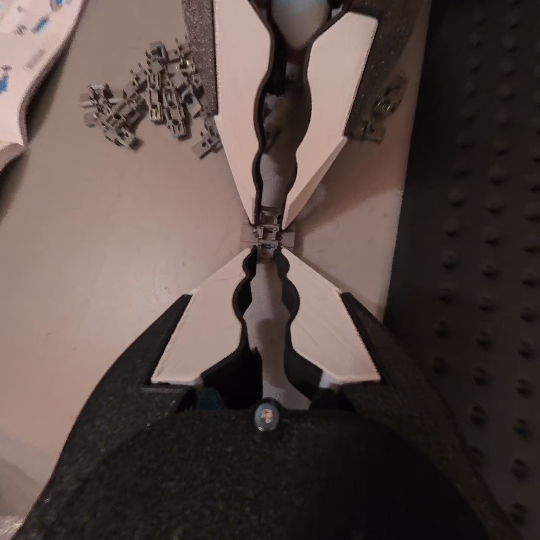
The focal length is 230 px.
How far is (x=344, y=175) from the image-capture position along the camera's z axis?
179 mm

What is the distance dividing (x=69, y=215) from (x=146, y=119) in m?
0.10

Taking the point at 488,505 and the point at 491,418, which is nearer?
the point at 488,505

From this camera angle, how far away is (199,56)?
10.0 cm

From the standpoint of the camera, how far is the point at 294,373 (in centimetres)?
7.5

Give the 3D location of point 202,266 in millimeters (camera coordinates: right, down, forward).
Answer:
(-51, -3, 171)

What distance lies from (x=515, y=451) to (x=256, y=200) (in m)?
0.20

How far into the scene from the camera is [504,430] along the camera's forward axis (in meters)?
0.13

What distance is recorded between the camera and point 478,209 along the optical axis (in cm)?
15.0

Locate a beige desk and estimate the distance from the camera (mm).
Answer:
[117,233], 177 mm

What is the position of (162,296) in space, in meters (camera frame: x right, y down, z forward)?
(-0.079, 0.020, 0.168)

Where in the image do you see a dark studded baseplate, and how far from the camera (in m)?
(482, 263), 0.144 m

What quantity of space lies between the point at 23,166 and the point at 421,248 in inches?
12.47

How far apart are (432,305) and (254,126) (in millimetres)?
147

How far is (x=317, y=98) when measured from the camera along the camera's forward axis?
4.10 inches

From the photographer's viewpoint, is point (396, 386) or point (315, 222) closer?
point (396, 386)

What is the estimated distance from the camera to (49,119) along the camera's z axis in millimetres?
195

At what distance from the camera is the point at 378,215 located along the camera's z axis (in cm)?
17.2

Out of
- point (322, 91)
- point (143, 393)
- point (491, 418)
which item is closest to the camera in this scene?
point (143, 393)
